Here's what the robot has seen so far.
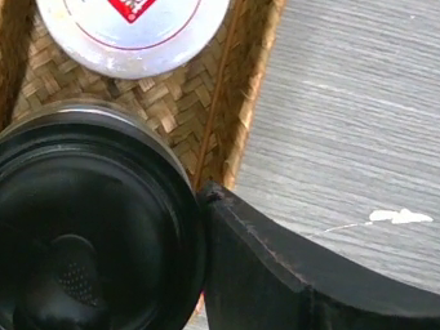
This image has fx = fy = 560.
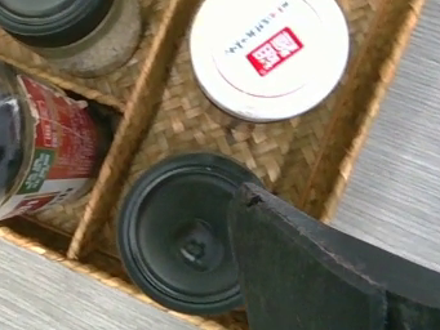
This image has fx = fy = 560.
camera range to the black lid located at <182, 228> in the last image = 22 cm
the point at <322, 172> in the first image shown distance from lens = 29 cm
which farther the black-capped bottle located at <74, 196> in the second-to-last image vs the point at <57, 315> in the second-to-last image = the black-capped bottle located at <74, 196> in the second-to-last image
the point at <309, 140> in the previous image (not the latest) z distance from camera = 29 cm
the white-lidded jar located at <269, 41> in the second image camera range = 23 cm
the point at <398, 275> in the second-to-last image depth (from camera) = 30 cm
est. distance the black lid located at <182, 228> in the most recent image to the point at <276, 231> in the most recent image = 10 cm
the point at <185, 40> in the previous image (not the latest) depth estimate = 17 cm
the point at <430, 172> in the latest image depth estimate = 33 cm
